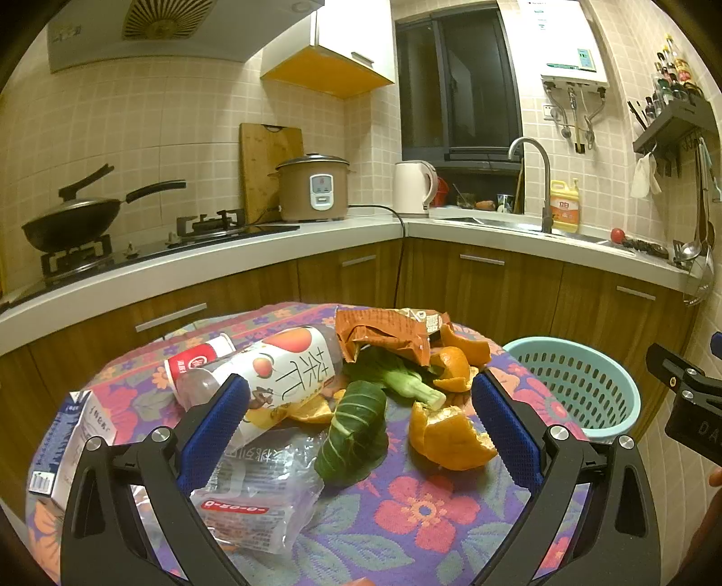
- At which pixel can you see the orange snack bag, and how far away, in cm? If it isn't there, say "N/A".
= (382, 335), 27.1 cm
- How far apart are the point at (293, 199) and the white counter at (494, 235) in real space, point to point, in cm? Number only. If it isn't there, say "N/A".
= 65.5
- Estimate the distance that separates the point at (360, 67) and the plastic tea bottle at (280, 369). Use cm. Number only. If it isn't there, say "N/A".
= 123.5
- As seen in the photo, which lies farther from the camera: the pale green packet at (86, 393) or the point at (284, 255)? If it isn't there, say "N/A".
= N/A
